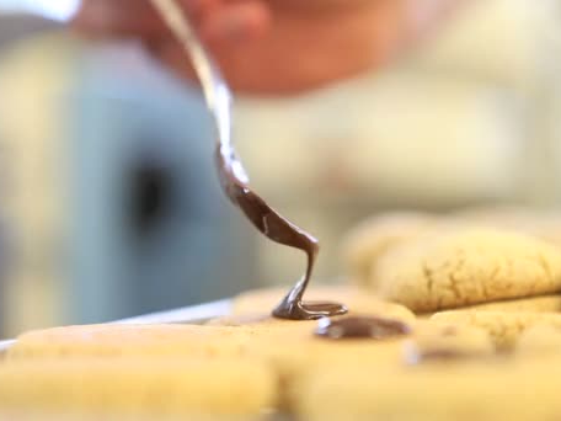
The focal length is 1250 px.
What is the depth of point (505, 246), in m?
0.417
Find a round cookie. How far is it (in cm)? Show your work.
Pixel: (357, 348)
Edges: (251, 353), (485, 334)
Apparent span = sqrt((485 - 251)^2 + (353 - 334)^2) = 235 px
True span: about 6.0 cm
Distance = focal length * true span / apparent span = 1250 * 6.0 / 235 = 31.9 cm
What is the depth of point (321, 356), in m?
0.311
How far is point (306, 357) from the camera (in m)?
0.312
